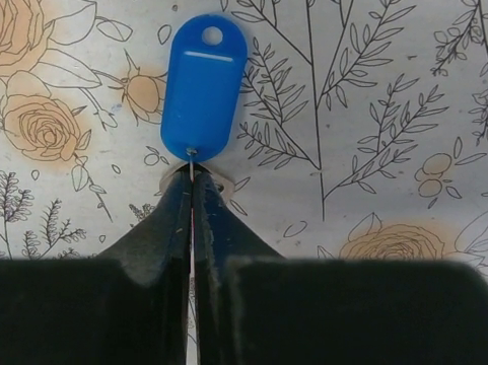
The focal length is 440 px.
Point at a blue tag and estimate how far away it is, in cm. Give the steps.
Location: (210, 46)
Endpoints: (168, 80), (237, 96)
Apparent size = sqrt((237 - 168)^2 + (96 - 80)^2) = 71 px
Actual size: about 2.1 cm
Depth = focal length * actual size / apparent size = 440 * 2.1 / 71 = 13.0 cm
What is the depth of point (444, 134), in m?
0.141
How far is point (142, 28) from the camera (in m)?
0.126
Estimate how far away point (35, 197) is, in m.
0.163
